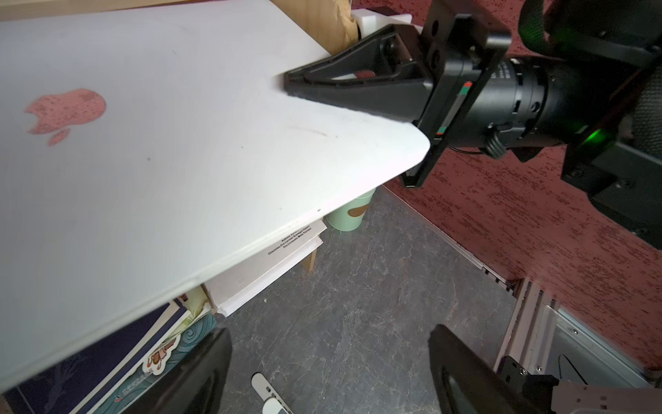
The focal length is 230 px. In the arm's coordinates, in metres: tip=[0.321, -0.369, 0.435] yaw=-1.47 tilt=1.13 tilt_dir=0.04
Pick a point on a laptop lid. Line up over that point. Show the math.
Laptop lid: pixel (178, 171)
Where the gripper would land: (298, 384)
Error right in the picture ≈ -0.075 m
Error up in the picture ≈ 0.062 m
Picture right, in the arm's axes = (cos(yaw), sin(yaw)) = (cos(-1.47), sin(-1.47)) = (0.101, -0.995)
Picture up, in the arm's axes = (-sin(yaw), cos(yaw)) = (0.995, 0.101)
Move = error right × picture right + error up × picture up = -0.075 × (0.101, -0.995) + 0.062 × (0.995, 0.101) = (0.054, 0.081) m
Goal = tip + move = (0.321, -0.369) + (0.054, 0.081) = (0.375, -0.288) m
Length of the move = √(0.054² + 0.081²) = 0.097 m
Lined up before the move (within 0.02 m)? 0.097 ≥ 0.02, so no
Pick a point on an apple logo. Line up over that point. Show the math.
Apple logo: pixel (64, 115)
Where the gripper would land: (298, 384)
Error right in the picture ≈ -0.142 m
Error up in the picture ≈ 0.090 m
Picture right, in the arm's axes = (cos(yaw), sin(yaw)) = (cos(-1.47), sin(-1.47)) = (0.101, -0.995)
Picture up, in the arm's axes = (-sin(yaw), cos(yaw)) = (0.995, 0.101)
Move = error right × picture right + error up × picture up = -0.142 × (0.101, -0.995) + 0.090 × (0.995, 0.101) = (0.075, 0.150) m
Goal = tip + move = (0.321, -0.369) + (0.075, 0.150) = (0.396, -0.219) m
Length of the move = √(0.075² + 0.150²) = 0.168 m
Lined up before the move (within 0.02 m)? 0.168 ≥ 0.02, so no
